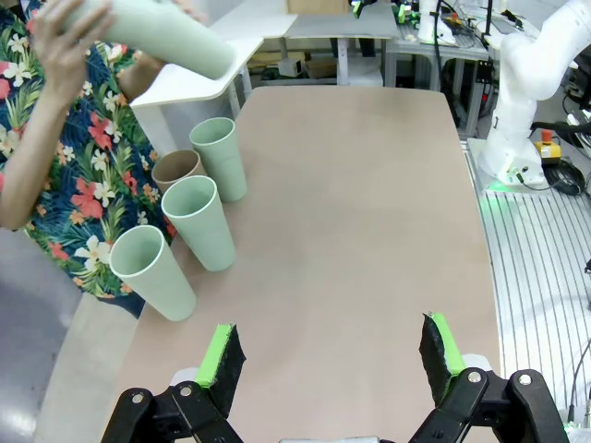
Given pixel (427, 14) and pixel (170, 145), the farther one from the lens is pixel (170, 145).
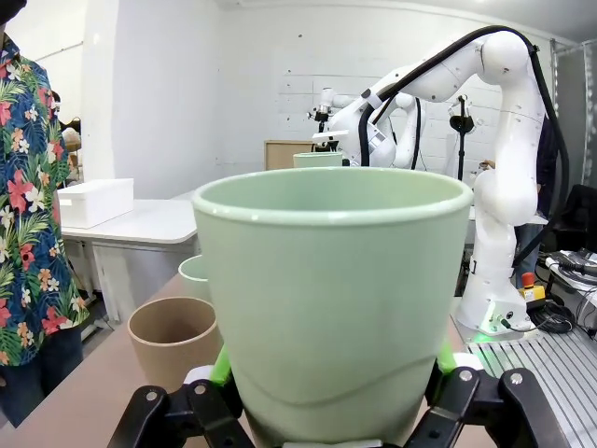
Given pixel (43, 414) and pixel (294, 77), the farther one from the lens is pixel (294, 77).
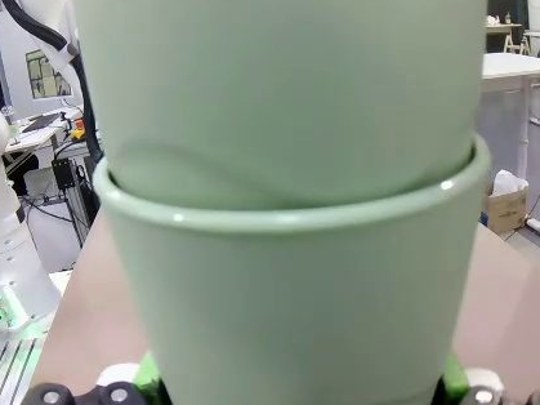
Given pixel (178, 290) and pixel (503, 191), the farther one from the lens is pixel (503, 191).
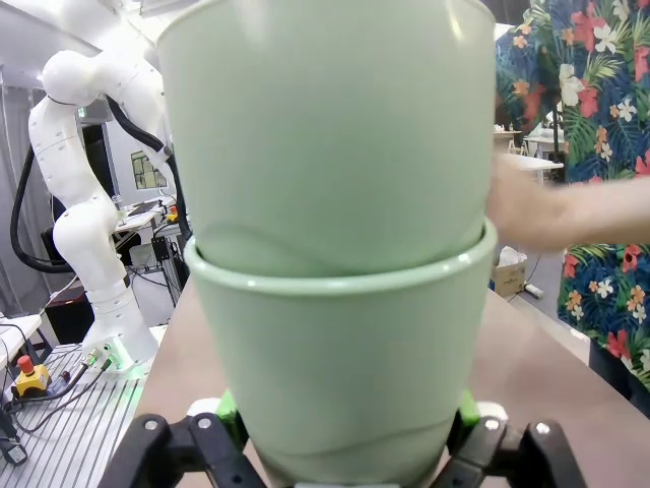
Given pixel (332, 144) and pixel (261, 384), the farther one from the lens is pixel (261, 384).
